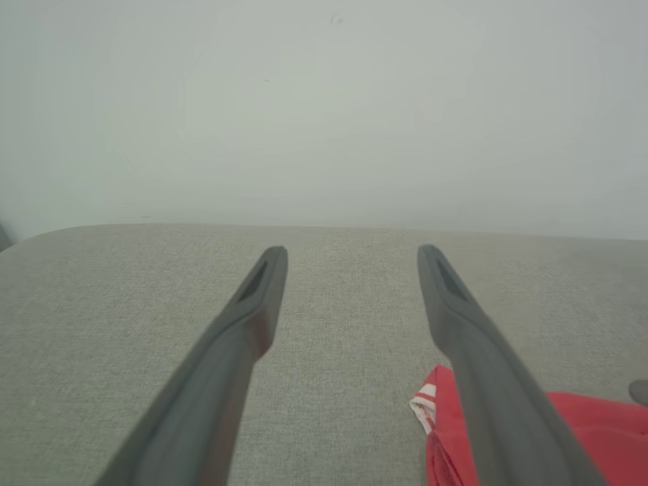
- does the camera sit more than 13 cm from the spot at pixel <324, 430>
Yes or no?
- yes
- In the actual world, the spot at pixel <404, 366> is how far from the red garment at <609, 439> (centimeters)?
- ~14.3 cm
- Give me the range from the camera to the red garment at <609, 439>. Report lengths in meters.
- ~0.193 m
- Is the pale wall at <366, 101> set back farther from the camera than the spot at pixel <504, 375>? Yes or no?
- yes
